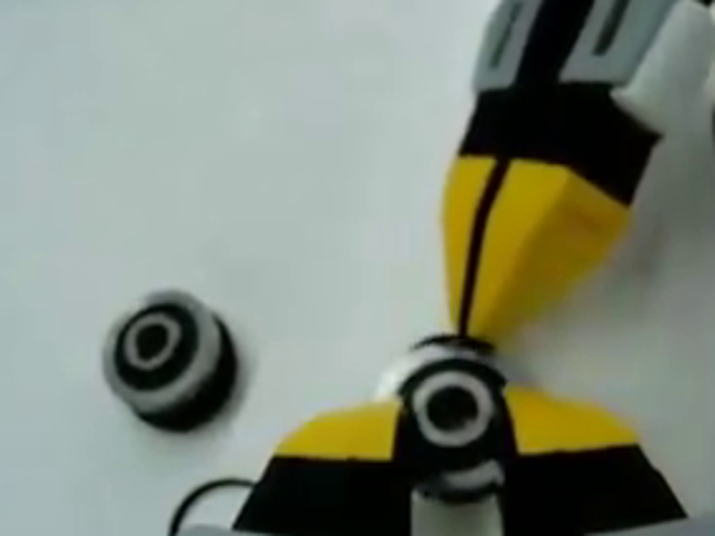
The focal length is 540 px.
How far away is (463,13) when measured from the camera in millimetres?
268

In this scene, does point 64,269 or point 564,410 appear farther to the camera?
point 64,269

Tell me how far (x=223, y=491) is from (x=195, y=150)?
0.512 ft

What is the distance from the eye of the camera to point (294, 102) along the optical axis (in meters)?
0.248

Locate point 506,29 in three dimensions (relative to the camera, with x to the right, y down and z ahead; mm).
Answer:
(42, -69, 140)

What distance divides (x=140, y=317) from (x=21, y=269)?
103 mm

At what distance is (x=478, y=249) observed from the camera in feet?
0.447

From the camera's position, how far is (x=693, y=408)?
130 mm

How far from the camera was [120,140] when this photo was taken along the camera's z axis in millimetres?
260

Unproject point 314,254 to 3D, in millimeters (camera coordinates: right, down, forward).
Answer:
(-15, -5, 192)

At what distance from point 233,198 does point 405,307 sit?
9.0 cm

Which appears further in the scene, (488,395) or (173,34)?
(173,34)

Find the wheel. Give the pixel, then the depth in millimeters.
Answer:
(450, 413), 134 millimeters

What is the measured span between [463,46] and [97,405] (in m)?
0.231

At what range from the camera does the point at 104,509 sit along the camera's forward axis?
149 mm

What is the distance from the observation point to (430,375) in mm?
136

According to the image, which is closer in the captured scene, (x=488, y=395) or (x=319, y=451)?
(x=319, y=451)

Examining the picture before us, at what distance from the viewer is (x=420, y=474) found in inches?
4.98
